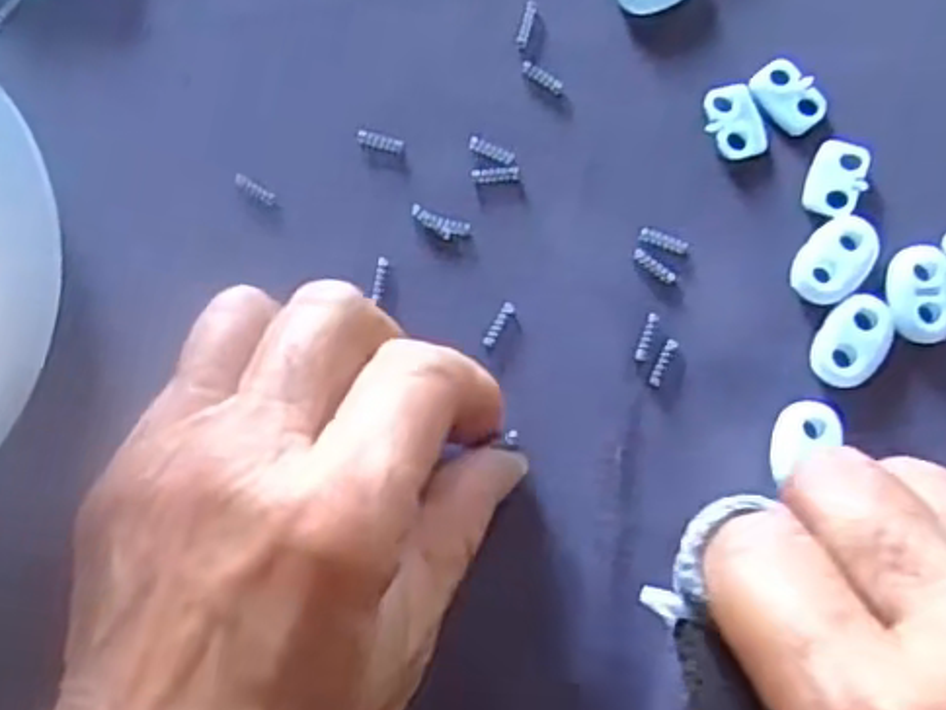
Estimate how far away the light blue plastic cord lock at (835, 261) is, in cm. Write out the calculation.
Opposite edges: (868, 222), (803, 301)
Actual size ≈ 2.4 cm
Size in the image = √((868 − 803)² + (301 − 222)²) = 102 px
Focal length ≈ 1090 px
Depth = focal length × actual size / size in the image = 1090 × 2.4 / 102 = 25.6 cm
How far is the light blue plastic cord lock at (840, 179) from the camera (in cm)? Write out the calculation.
Opposite edges: (836, 139), (836, 218)
Actual size ≈ 1.9 cm
Size in the image = 218 − 139 = 79 px
Depth = focal length × actual size / size in the image = 1090 × 1.9 / 79 = 26.2 cm
